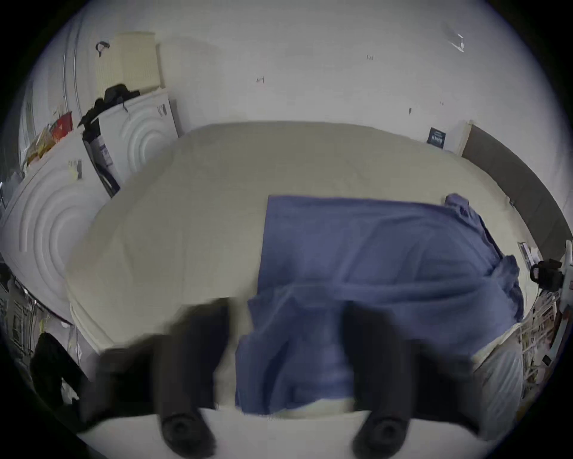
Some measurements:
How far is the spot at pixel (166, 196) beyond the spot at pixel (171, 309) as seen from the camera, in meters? About 0.17 m
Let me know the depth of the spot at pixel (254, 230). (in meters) About 0.29 m
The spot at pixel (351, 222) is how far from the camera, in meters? About 0.25 m
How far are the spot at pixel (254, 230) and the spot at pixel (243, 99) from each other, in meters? About 1.02 m
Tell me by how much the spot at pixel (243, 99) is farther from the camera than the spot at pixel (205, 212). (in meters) About 0.52 m
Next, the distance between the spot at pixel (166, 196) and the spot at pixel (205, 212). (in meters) About 0.16 m
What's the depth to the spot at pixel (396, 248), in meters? About 0.22 m
